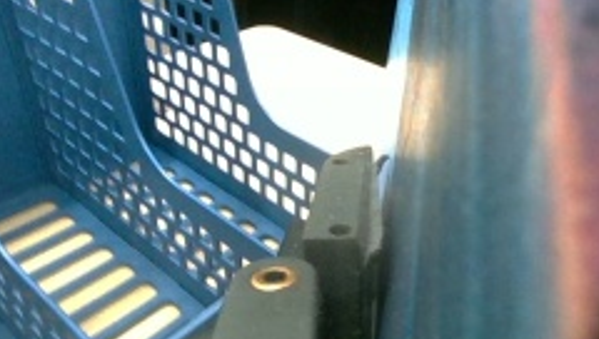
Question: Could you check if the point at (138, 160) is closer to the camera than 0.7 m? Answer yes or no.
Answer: yes

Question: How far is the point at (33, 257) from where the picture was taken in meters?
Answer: 0.38 m

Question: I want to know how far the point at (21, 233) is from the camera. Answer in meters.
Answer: 0.40 m

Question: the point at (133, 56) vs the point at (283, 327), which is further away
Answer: the point at (133, 56)

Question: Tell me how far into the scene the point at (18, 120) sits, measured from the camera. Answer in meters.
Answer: 0.41 m

